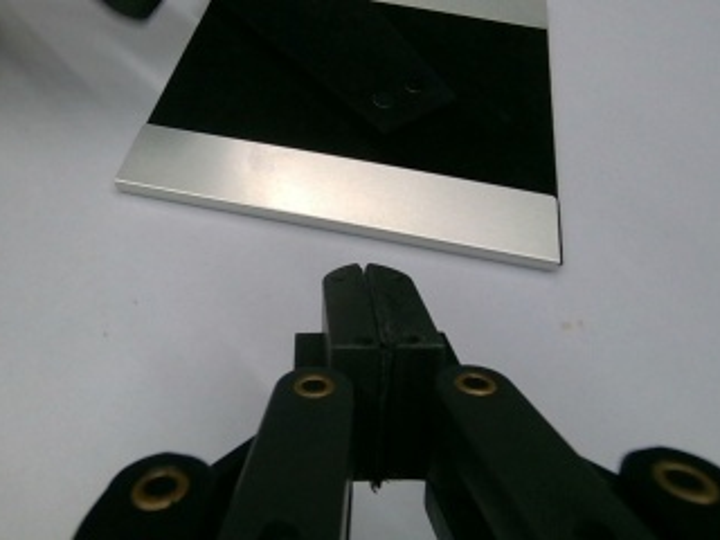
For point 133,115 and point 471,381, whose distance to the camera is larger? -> point 133,115
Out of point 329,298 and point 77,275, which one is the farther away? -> point 77,275
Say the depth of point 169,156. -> 7.0 inches
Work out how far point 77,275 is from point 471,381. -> 5.3 inches
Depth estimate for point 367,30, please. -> 8.7 inches
